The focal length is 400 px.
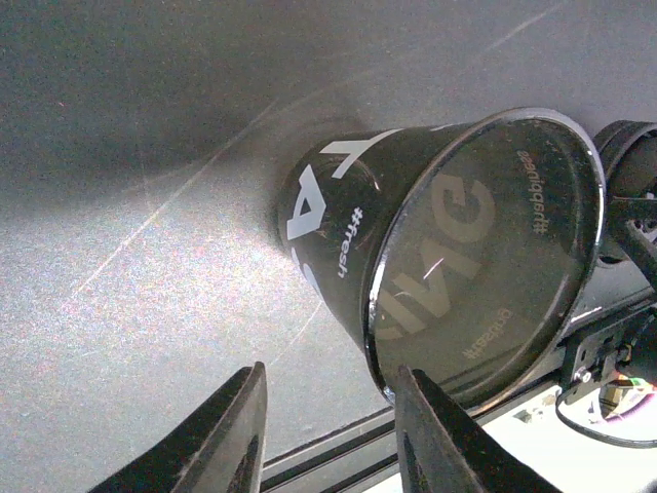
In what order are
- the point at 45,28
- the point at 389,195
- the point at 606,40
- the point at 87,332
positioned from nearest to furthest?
the point at 389,195 < the point at 45,28 < the point at 87,332 < the point at 606,40

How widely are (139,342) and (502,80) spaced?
0.215m

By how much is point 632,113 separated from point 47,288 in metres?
0.353

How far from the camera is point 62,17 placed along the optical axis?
11.9 centimetres

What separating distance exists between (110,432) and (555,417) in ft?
1.180

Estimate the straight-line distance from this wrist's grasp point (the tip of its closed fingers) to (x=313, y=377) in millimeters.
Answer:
121

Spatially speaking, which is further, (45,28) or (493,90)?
(493,90)

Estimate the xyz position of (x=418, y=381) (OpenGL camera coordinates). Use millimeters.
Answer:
(18, -27, -81)

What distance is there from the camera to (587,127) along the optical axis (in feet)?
0.842

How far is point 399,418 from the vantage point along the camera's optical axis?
9.4cm

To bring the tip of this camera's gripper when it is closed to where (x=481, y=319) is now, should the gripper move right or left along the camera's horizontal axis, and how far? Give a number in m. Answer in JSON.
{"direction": "right", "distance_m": 0.055}

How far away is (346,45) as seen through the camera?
0.537 ft

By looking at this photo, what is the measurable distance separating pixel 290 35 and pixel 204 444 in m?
0.144

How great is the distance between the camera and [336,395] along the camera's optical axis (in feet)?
0.732

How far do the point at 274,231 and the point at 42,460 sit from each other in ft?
0.421

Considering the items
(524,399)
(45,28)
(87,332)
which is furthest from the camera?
(524,399)

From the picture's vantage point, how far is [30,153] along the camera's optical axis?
125 millimetres

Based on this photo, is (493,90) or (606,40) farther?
(606,40)

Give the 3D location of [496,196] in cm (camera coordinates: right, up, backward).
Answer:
(6.0, 1.9, -14.4)

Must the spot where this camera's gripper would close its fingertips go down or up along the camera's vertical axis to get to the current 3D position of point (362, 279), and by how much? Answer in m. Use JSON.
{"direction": "up", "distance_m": 0.026}

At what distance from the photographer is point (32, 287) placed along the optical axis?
5.39 inches

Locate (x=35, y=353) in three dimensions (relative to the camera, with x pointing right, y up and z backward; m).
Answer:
(-0.106, -0.038, -0.144)

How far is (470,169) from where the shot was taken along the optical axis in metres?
0.144

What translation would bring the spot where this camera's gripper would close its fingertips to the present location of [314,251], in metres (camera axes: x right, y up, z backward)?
(-0.005, 0.033, -0.027)

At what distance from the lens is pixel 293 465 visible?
0.224 metres
